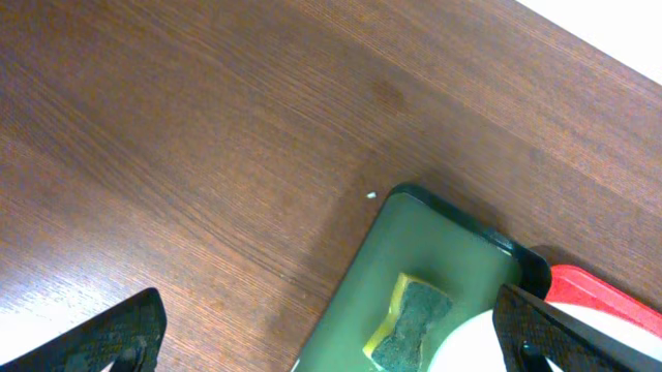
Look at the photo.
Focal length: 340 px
sideways move needed to align with the sponge?
A) 9 cm to the right B) 9 cm to the left
A) 9 cm to the right
How far does the hand need to go straight ahead to be even with the sponge?
A) 13 cm B) 6 cm C) 19 cm D) 9 cm
C) 19 cm
